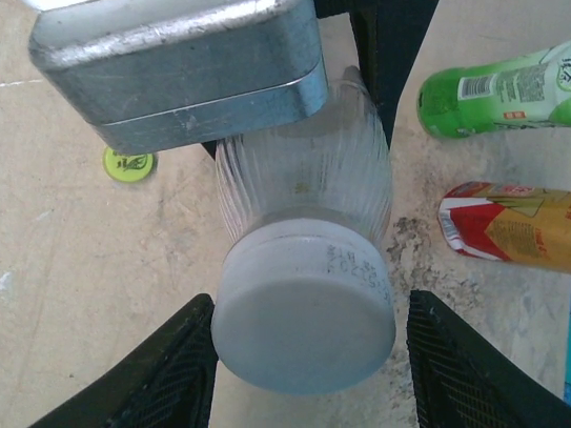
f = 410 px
Input: Please say whether the white cap at (304, 317) is too wide for gripper fingers that open to 2 in. Format: JSON
Output: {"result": false}
Input: Given the yellow-green cap at (122, 167), is the white cap at (304, 317) left or right of it in the image? Format: JSON
Output: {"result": "right"}
Input: Which direction on screen, down or up, brings the white cap at (304, 317) to the yellow-green cap at (122, 167)? Format: JSON
Output: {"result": "up"}
Input: So to get the white cap at (304, 317) to the yellow-green cap at (122, 167), are we moving it closer to the camera or farther from the camera? Format: JSON
Output: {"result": "farther"}
